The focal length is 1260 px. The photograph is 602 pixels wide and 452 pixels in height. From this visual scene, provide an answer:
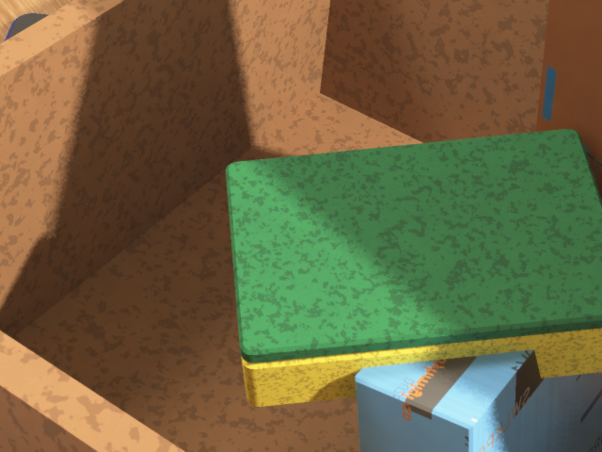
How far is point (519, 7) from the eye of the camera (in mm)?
509

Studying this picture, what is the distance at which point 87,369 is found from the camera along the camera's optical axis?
0.46 m

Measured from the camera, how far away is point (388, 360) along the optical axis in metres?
0.35

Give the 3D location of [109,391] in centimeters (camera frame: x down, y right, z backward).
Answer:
(6.0, -6.9, -45.6)

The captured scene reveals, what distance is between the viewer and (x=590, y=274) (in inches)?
13.90

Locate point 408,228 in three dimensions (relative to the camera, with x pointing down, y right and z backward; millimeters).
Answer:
(1, 31, -366)

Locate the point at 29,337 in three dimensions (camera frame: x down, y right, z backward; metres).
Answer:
(0.042, -0.102, -0.472)

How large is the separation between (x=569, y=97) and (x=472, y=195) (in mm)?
44

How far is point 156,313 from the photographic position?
0.49 metres

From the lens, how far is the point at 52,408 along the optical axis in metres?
0.30

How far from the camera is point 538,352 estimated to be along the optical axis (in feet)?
1.16

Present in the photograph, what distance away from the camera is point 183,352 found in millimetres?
473

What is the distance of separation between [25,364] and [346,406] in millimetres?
175

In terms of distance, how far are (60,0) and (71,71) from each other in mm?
234

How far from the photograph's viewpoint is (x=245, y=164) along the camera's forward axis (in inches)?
15.11

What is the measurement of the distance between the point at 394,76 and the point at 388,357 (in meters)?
0.24
